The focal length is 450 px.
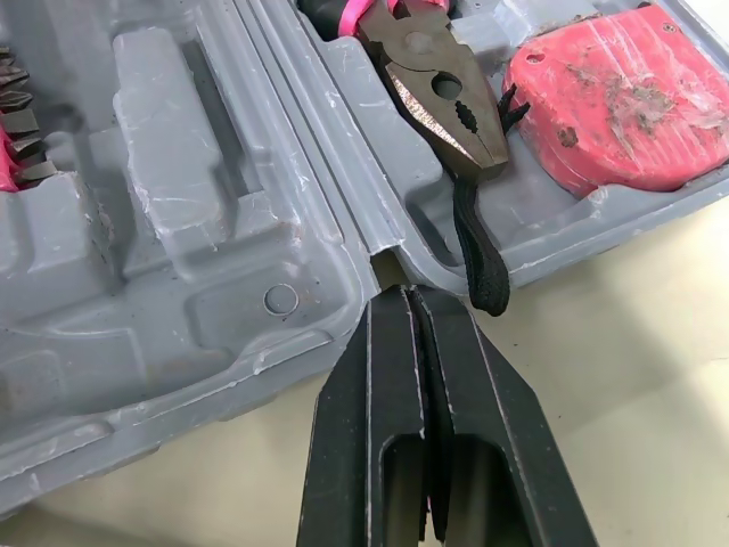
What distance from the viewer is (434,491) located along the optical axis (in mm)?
65

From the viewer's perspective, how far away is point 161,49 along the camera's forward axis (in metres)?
0.117

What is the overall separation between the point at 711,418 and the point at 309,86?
13.5 cm

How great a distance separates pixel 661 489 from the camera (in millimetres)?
107

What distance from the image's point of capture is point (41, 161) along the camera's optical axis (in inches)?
4.27

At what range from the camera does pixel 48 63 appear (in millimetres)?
122

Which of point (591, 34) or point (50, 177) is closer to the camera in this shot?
point (50, 177)

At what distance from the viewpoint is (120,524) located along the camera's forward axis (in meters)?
0.095

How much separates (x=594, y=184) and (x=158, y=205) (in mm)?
110

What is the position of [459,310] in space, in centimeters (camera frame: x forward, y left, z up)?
(8.7, -1.9, -0.7)

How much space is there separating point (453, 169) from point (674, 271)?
0.236 ft

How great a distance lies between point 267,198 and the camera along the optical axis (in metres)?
0.110

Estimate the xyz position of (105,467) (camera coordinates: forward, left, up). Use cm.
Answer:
(8.0, 4.7, -3.5)

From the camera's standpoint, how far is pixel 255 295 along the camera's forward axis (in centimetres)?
11.0

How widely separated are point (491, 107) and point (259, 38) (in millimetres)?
65

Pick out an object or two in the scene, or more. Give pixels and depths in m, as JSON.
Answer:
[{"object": "tape measure", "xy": [627, 97], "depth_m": 0.122}]

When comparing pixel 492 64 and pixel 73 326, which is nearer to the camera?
pixel 73 326
